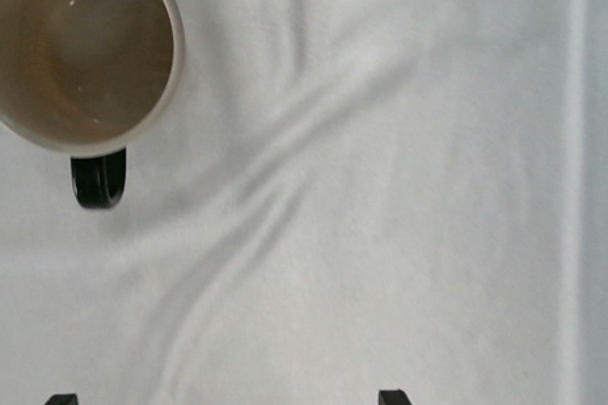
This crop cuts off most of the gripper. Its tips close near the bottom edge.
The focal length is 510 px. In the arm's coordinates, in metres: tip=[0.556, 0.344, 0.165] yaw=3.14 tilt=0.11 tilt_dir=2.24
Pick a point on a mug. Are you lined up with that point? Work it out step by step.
Mug: pixel (70, 32)
Going straight down, the gripper lands at: (226, 257)
Error right in the image ~ -0.082 m
Error up in the image ~ 0.136 m
Image right, in the arm's axes = (cos(yaw), sin(yaw)) = (cos(3.14), sin(3.14)) = (-1.000, 0.002)
Image up, in the arm's axes = (-sin(yaw), cos(yaw)) = (-0.002, -1.000)
Move = error right * image right + error up * image up = -0.082 * (-1.000, 0.002) + 0.136 * (-0.002, -1.000) = (0.082, -0.136) m
Goal = tip + move = (0.556, 0.344) + (0.082, -0.136) = (0.638, 0.208) m
Distance to move = sqrt(0.082**2 + (-0.136)**2) = 0.159 m
Lined up (within 0.02 m)? 0.159 >= 0.02, so no
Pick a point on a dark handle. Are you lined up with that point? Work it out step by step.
Dark handle: pixel (98, 178)
Going straight down, the gripper lands at: (226, 257)
Error right in the image ~ -0.060 m
Error up in the image ~ 0.060 m
Image right, in the arm's axes = (cos(yaw), sin(yaw)) = (cos(3.14), sin(3.14)) = (-1.000, 0.002)
Image up, in the arm's axes = (-sin(yaw), cos(yaw)) = (-0.002, -1.000)
Move = error right * image right + error up * image up = -0.060 * (-1.000, 0.002) + 0.060 * (-0.002, -1.000) = (0.060, -0.060) m
Goal = tip + move = (0.556, 0.344) + (0.060, -0.060) = (0.616, 0.284) m
Distance to move = sqrt(0.060**2 + (-0.060)**2) = 0.085 m
Lined up (within 0.02 m)? 0.085 >= 0.02, so no
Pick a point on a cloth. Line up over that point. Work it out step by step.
Cloth: pixel (384, 193)
Going straight down, the gripper lands at: (226, 257)
Error right in the image ~ 0.101 m
Error up in the image ~ 0.039 m
Image right, in the arm's axes = (cos(yaw), sin(yaw)) = (cos(3.14), sin(3.14)) = (-1.000, 0.002)
Image up, in the arm's axes = (-sin(yaw), cos(yaw)) = (-0.002, -1.000)
Move = error right * image right + error up * image up = 0.101 * (-1.000, 0.002) + 0.039 * (-0.002, -1.000) = (-0.101, -0.039) m
Goal = tip + move = (0.556, 0.344) + (-0.101, -0.039) = (0.455, 0.305) m
Distance to move = sqrt((-0.101)**2 + (-0.039)**2) = 0.108 m
Already lined up (within 0.02 m)? 0.108 >= 0.02, so no
